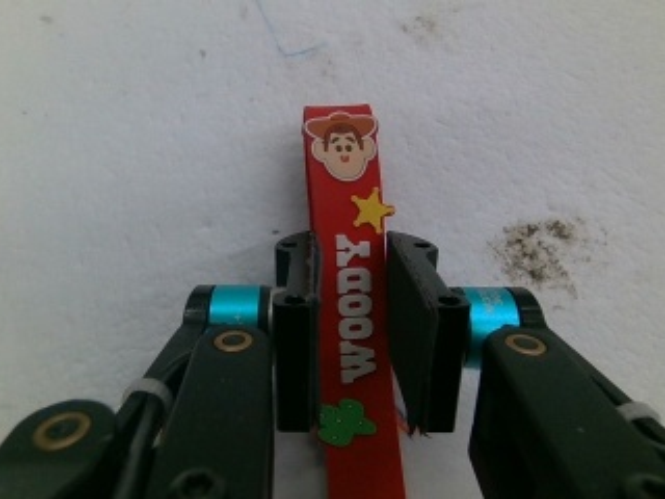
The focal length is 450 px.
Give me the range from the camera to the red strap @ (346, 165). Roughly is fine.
About 9cm.
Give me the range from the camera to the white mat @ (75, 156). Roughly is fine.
About 12cm.
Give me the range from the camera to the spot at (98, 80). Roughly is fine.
About 12cm.
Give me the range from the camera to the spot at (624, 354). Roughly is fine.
About 11cm.
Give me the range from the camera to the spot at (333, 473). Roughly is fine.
About 9cm.
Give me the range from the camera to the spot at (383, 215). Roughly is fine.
About 9cm.
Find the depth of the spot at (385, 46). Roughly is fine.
About 13cm.
